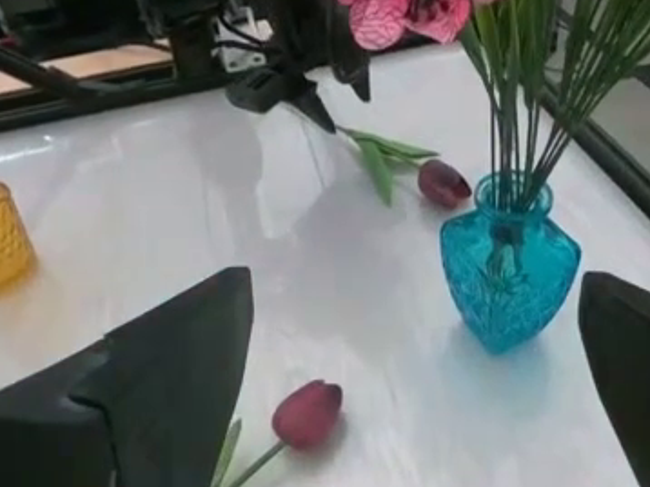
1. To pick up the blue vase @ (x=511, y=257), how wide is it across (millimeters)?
It measures about 84 mm.
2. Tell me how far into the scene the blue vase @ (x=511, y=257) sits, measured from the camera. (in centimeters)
The camera is 35.7 cm from the blue vase @ (x=511, y=257).
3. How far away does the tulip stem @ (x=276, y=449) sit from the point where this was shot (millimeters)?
The tulip stem @ (x=276, y=449) sits about 362 mm away.
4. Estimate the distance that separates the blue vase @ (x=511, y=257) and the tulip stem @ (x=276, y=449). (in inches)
Somewhere around 7.4 in.
